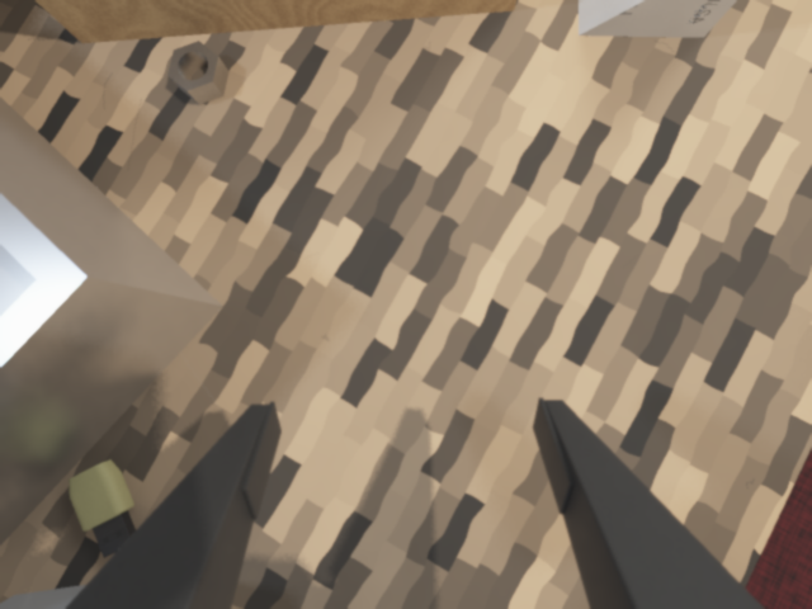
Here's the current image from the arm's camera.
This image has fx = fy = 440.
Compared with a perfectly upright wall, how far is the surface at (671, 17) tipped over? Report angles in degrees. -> 0 deg
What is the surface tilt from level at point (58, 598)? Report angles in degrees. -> 90 deg
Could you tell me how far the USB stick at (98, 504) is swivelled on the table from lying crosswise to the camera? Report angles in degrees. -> 63 deg
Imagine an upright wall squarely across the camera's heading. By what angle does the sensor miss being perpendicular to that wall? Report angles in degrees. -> 6 deg
